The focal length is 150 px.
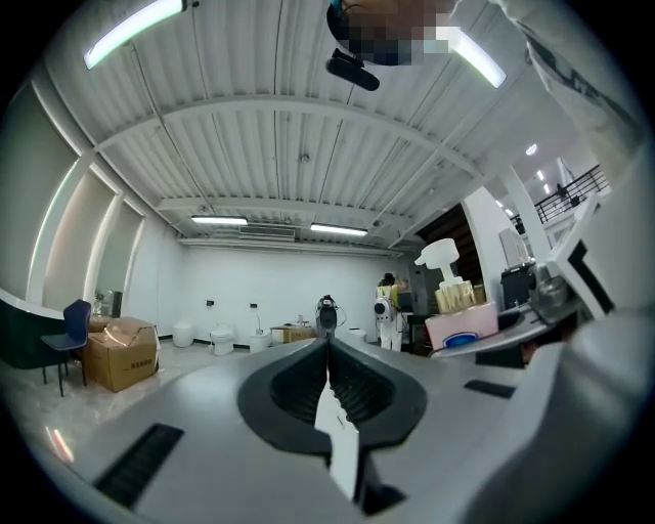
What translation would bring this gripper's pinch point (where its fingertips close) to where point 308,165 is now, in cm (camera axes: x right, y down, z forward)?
(-24.5, -142.5, 187.9)

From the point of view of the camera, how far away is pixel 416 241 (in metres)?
3.828

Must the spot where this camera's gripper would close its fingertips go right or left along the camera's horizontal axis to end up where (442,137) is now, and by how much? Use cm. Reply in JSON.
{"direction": "right", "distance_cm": 147.0}

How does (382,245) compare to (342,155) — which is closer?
(342,155)

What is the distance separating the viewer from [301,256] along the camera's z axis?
4.207 meters

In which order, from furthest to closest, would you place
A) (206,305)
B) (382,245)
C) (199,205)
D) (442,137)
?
1. (382,245)
2. (206,305)
3. (199,205)
4. (442,137)

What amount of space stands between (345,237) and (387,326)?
2.645 m

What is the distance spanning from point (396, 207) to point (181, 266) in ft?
18.554

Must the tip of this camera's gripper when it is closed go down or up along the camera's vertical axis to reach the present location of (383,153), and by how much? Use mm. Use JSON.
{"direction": "up", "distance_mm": 1513}

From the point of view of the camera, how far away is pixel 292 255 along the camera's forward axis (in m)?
4.166

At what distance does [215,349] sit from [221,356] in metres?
0.227

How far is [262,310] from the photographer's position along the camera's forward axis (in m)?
3.623

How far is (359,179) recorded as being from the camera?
7.402 ft

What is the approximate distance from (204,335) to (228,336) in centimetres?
105.8

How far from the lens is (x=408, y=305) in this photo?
4.193 metres

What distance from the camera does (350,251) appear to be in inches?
160.71

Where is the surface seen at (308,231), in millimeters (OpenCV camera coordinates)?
(-436, -772, 3986)

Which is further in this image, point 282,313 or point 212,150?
point 282,313

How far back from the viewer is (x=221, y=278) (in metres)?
3.602

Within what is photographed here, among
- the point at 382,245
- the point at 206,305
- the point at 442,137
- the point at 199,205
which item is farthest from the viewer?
the point at 382,245

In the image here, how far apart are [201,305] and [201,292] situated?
0.350m

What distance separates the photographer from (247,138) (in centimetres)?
150.0

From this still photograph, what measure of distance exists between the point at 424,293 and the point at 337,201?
169.43 inches

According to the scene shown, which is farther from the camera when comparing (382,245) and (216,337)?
(382,245)

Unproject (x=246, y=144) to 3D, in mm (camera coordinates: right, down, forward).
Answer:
(-1018, -1504, 1582)

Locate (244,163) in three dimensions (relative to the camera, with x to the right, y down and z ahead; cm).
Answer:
(-116.6, -141.3, 185.3)

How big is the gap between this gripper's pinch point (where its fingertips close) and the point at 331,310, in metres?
2.791
